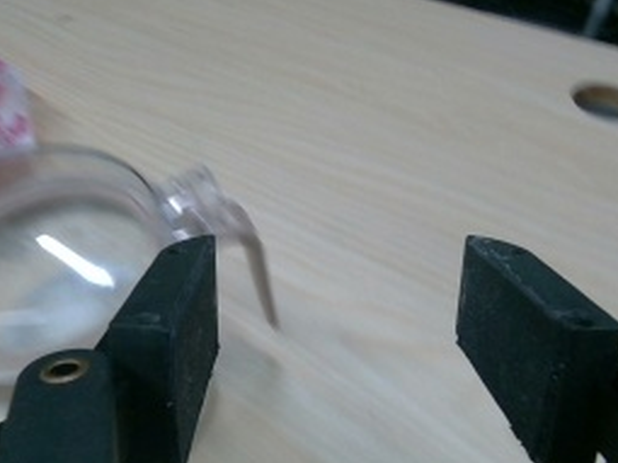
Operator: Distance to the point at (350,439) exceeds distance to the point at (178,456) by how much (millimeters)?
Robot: 142
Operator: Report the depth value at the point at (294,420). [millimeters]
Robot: 218
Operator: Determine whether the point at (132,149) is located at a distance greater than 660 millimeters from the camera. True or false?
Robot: false
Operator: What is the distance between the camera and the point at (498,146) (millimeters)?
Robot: 345
